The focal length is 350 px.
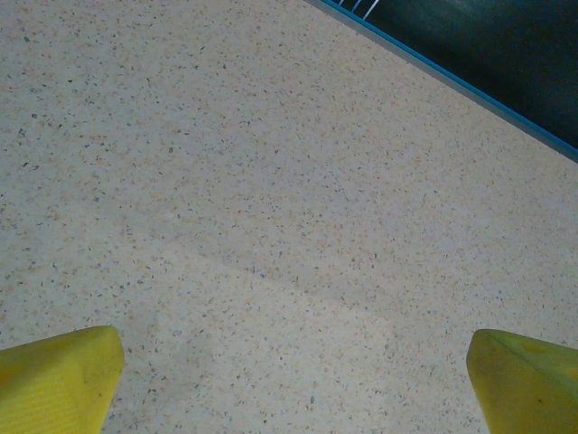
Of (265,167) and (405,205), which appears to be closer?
(265,167)

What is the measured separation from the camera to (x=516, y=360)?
75 millimetres

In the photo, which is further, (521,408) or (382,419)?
(382,419)

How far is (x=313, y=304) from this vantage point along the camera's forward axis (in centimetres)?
30.4

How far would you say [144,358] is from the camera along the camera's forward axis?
9.57 inches

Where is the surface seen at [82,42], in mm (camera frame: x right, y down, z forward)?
(-172, -145, 290)

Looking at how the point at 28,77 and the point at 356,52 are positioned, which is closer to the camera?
the point at 28,77

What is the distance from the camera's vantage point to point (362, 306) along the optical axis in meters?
0.32

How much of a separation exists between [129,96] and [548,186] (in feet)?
1.78

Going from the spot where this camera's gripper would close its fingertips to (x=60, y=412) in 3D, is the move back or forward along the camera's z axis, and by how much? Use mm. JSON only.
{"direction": "back", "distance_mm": 22}

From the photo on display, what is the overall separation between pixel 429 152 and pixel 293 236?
21.2 cm

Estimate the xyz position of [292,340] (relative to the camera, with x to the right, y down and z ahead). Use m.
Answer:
(0.003, 0.101, 0.288)

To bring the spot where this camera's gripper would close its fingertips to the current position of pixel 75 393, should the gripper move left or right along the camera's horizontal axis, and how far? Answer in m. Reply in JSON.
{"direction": "left", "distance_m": 0.048}

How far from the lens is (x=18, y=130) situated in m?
0.25

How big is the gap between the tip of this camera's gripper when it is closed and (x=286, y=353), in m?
0.20

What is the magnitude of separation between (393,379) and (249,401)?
0.13m

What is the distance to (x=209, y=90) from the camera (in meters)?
0.32

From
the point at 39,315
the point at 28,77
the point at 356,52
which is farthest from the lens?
the point at 356,52

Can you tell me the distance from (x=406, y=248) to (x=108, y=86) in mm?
313

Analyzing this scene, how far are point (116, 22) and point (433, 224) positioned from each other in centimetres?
36.8

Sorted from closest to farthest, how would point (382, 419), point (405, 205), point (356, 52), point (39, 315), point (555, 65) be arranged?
point (39, 315), point (382, 419), point (405, 205), point (356, 52), point (555, 65)

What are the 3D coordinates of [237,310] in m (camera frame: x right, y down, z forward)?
(-0.040, 0.074, 0.278)

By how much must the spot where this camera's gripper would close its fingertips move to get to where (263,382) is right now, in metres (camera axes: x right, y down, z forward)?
(-0.021, 0.094, 0.176)

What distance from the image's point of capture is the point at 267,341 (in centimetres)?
28.0

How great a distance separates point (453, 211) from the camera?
15.86 inches

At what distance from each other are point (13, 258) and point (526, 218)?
0.54 meters

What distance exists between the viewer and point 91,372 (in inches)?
3.21
